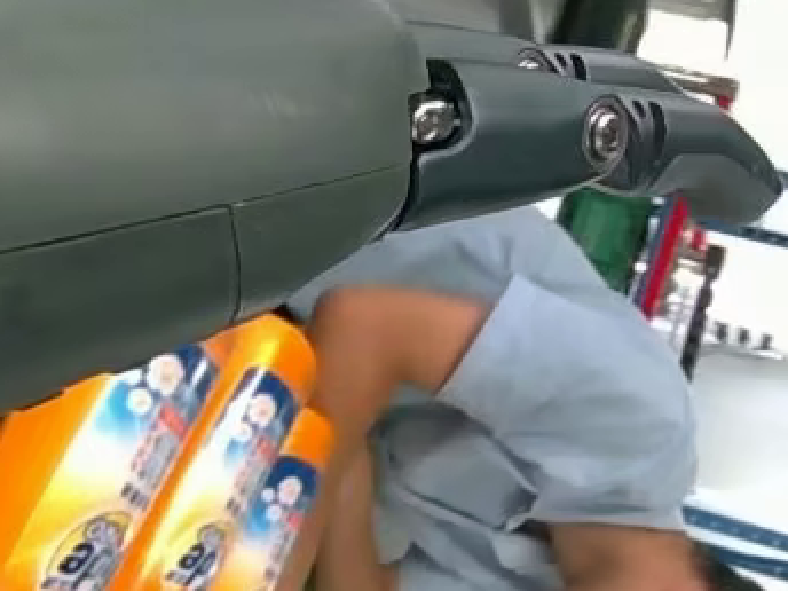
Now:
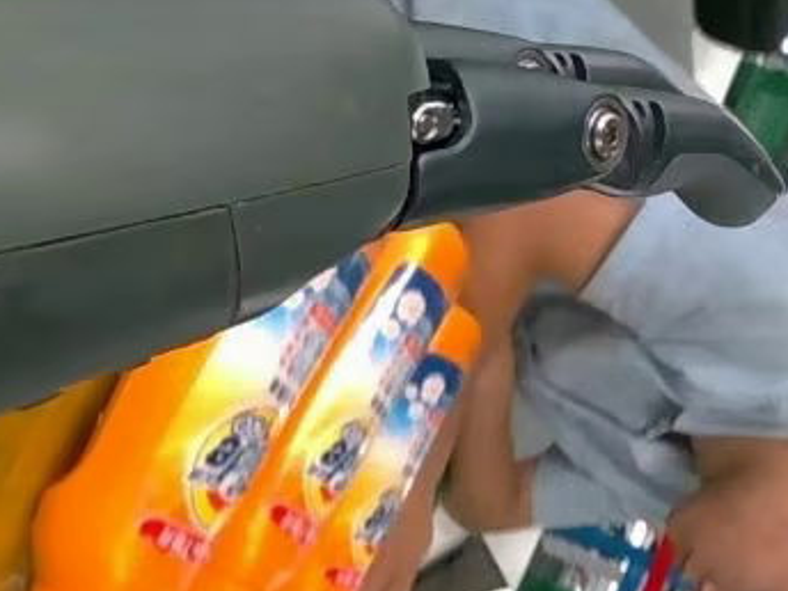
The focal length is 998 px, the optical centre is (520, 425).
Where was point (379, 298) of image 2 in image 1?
[229, 402]
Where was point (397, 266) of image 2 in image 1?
[246, 371]
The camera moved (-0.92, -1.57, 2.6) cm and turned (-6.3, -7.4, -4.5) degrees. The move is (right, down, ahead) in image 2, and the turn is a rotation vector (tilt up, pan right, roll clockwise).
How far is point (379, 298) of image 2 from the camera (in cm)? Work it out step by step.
In image 1: (229, 402)
Lens distortion: small
With the camera's turn undone = (229, 402) rotated by (6.3, 7.4, 4.5) degrees = (369, 276)
Parallax in y = 276 - 298 = -22 px
Pixels from centre = 276 - 425 = -149 px
Depth = (focal length · move down - pixels from centre · move ahead) / parallax = (998 · (-1.57) - (-149) · 2.6) / (-22) = (-1566.86 - (-387.4)) / (-22) = -1179.46 / (-22) = 53.6 cm
